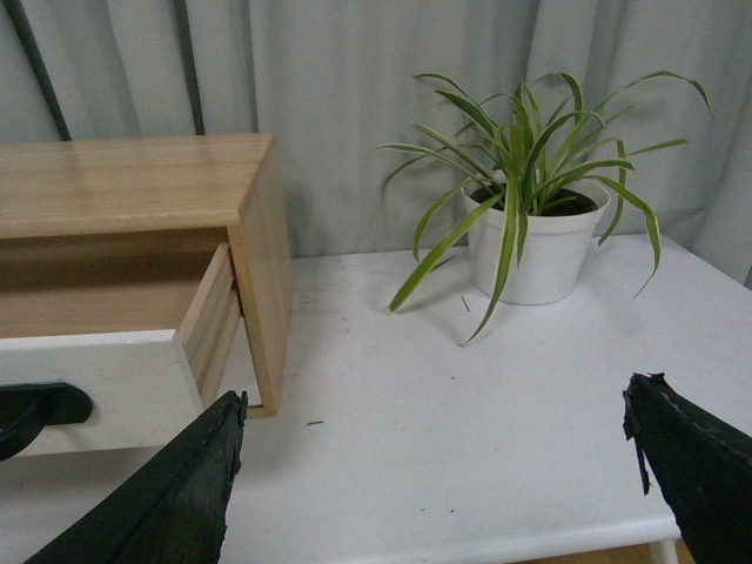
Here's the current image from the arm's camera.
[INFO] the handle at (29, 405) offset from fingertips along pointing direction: 80 mm.
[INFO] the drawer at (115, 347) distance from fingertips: 164 mm.
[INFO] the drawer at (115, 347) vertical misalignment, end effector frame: 57 mm down.
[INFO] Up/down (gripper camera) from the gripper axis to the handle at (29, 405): Down.
